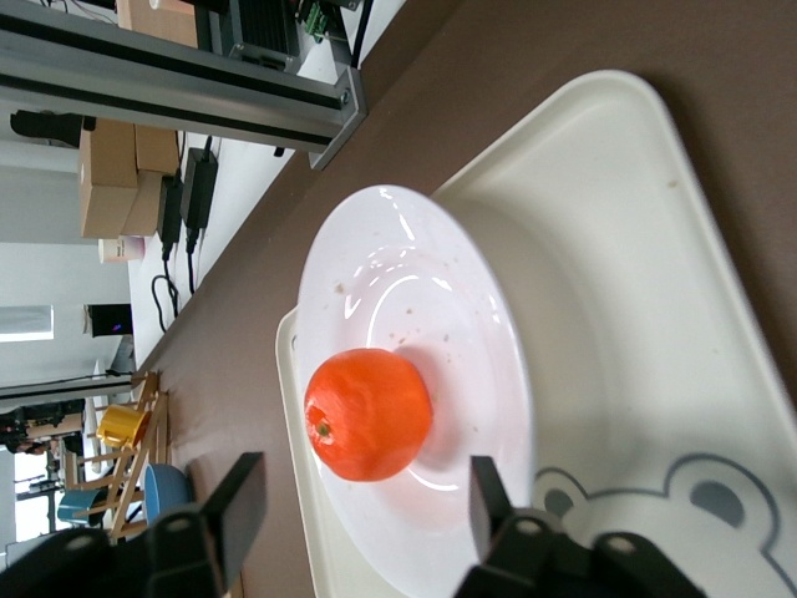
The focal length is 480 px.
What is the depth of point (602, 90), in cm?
19.8
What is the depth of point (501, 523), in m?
0.12
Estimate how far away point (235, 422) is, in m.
0.60
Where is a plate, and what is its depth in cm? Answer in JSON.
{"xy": [396, 280], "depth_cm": 31.4}
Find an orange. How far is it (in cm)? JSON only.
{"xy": [366, 398], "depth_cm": 25.2}
